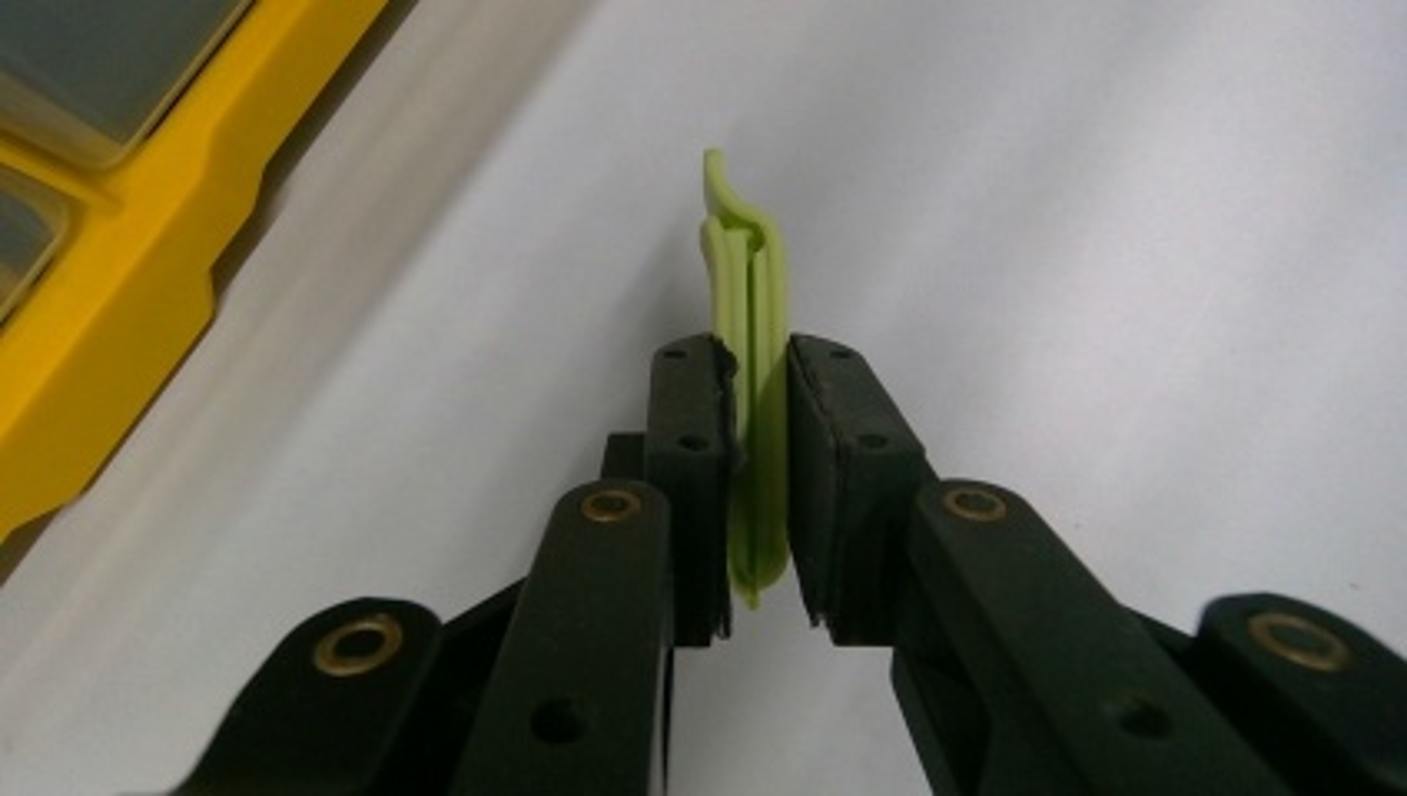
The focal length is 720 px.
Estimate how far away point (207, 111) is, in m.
0.140
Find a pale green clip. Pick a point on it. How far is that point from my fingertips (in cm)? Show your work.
Where the fingertips would meet: at (765, 446), depth: about 11.4 cm
Pale green clip: at (744, 253), depth: about 9.6 cm
Ahead = object depth - fingertip depth = 9.6 - 11.4 = -1.8 cm
Right of the fingertips: about -0.4 cm
Down from the fingertips: about -2.7 cm
Total distance = sqrt(ahead^2 + right^2 + down^2) = sqrt((-1.8)^2 + (-0.4)^2 + (-2.7)^2) = 3.3 cm
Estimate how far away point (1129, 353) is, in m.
0.131
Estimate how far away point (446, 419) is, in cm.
14.7
